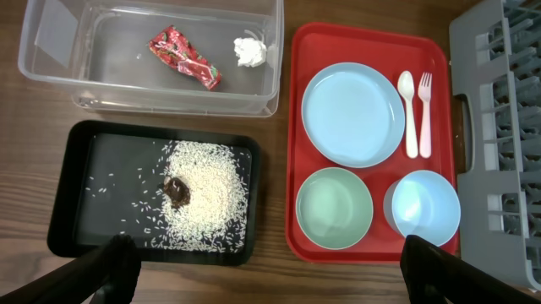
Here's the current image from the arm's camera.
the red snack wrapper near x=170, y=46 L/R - left
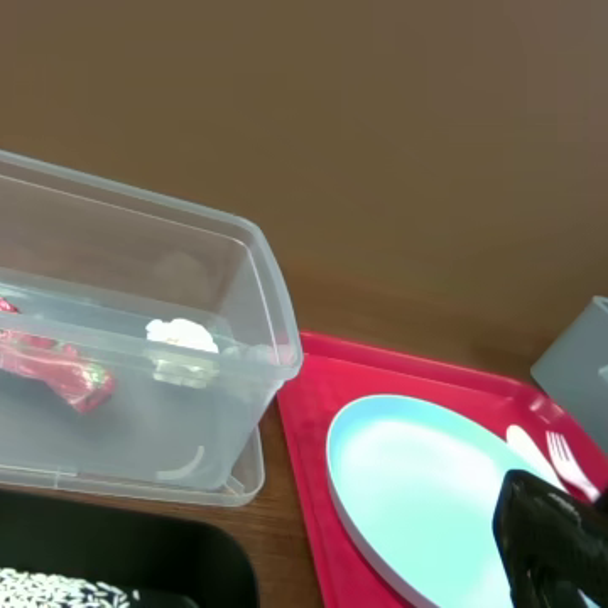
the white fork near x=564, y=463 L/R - right
